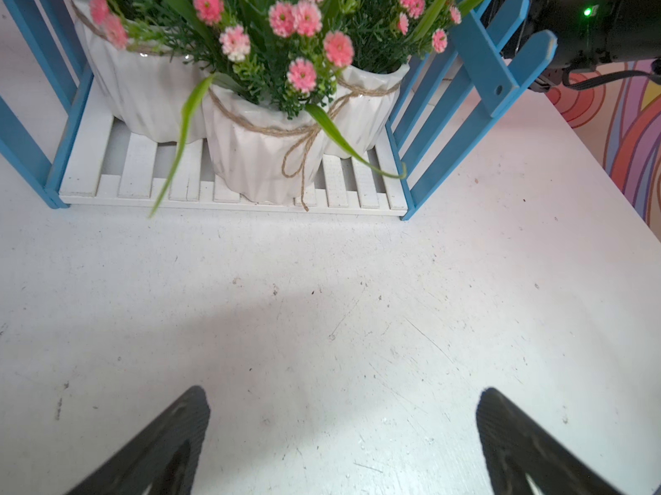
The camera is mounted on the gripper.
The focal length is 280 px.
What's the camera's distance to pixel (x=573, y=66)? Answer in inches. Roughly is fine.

Looks like 10 inches.

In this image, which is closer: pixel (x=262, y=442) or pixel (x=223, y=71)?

pixel (x=223, y=71)

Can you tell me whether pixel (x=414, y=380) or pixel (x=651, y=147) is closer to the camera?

Pixel (x=414, y=380) is in front.

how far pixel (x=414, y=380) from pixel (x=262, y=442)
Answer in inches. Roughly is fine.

About 5 inches.

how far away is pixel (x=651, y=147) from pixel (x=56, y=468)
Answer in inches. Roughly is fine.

I'd say 32 inches.

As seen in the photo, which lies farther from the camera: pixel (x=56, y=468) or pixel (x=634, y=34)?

Pixel (x=634, y=34).

